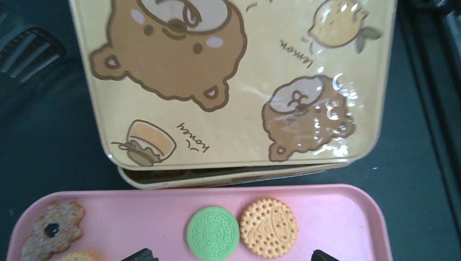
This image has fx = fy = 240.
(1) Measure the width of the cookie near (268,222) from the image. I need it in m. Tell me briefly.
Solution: The estimated width of the cookie near (268,222) is 0.048 m.
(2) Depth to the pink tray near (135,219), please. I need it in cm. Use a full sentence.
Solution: Seen from the camera, the pink tray near (135,219) lies at a depth of 20.1 cm.
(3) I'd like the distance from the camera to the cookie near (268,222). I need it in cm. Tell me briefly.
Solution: The cookie near (268,222) sits 19.6 cm from the camera.
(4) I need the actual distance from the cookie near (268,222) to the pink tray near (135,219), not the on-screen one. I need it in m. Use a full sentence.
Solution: The direct distance between the cookie near (268,222) and the pink tray near (135,219) works out to 0.113 m.
